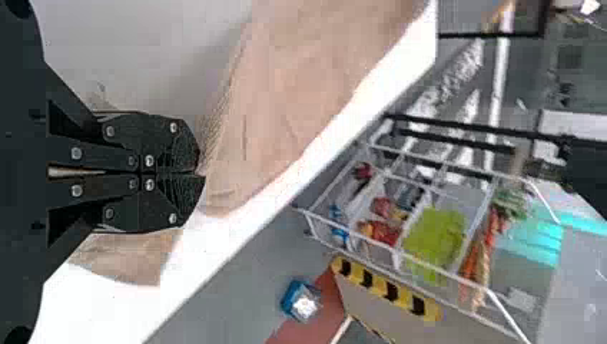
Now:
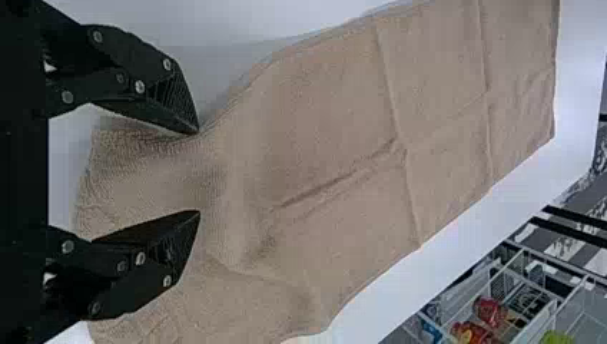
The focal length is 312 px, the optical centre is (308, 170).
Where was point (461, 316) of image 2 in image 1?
[363, 215]
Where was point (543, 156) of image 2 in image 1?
[397, 44]
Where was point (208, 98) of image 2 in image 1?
out of view
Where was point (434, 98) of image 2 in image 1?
out of view
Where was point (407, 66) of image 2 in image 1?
out of view
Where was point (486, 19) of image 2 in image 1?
out of view
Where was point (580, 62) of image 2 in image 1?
out of view
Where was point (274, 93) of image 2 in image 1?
out of view
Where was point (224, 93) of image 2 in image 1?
out of view
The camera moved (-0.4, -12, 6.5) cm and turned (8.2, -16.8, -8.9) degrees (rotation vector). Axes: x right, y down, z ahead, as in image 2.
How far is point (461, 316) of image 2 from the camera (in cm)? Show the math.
Match in image 1: (363, 215)
Lens distortion: small
With the camera's turn undone = (363, 215) rotated by (-8.2, 16.8, 8.9) degrees = (456, 286)
Shift in y = 286 − 316 = -30 px
Pixels from centre = 286 − 170 = 116 px
Depth = (focal length × move down − pixels from centre × move ahead) / shift = (312 × (-12) − 116 × 6.5) / (-30) = (-3744 − 754) / (-30) = -4498 / (-30) = 149.9 cm
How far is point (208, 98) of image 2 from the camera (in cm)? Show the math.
Match in image 1: out of view, so can't triangulate
Depth ≈ 27.9 cm
